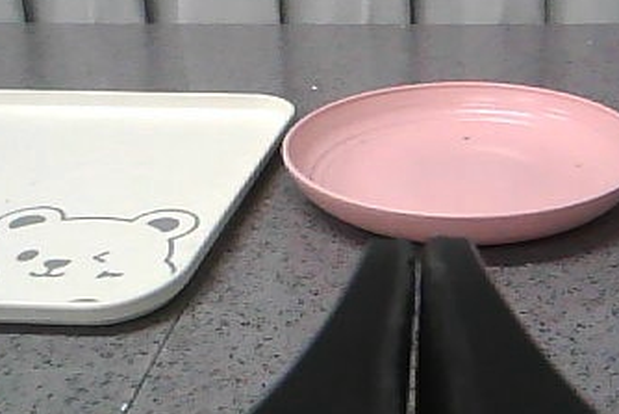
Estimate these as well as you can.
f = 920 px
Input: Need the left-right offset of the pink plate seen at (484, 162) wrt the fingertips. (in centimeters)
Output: 4 centimeters to the right
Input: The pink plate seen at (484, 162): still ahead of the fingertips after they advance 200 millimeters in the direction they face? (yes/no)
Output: yes
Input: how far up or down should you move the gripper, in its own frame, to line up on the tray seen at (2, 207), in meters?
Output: 0.16 meters down
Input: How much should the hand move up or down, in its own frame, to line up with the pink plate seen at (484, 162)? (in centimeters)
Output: 17 centimeters down
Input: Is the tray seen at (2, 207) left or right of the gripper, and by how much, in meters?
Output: 0.21 meters to the left
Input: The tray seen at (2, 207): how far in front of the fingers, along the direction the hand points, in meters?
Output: 0.33 meters
